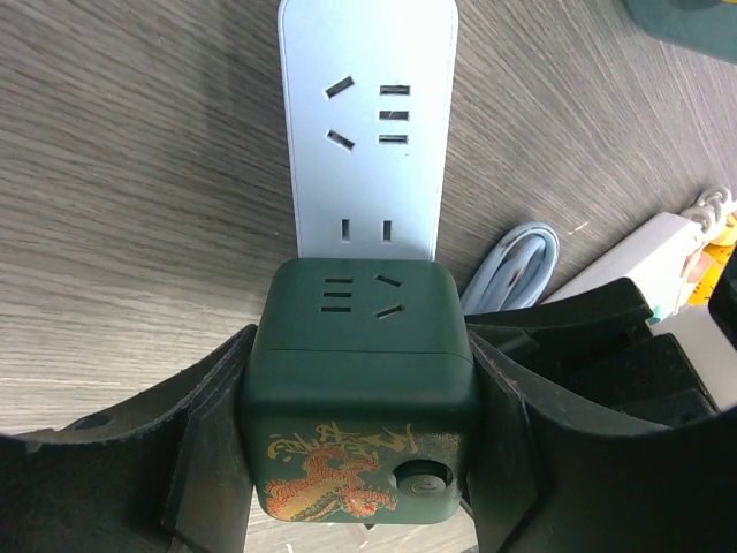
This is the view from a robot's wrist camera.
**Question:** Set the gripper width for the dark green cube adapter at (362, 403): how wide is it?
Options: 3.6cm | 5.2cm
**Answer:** 5.2cm

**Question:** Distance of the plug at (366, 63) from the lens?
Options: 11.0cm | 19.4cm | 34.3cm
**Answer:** 11.0cm

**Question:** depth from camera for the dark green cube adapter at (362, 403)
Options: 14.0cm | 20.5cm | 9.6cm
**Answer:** 9.6cm

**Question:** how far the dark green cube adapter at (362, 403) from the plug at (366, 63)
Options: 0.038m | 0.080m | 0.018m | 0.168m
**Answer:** 0.080m

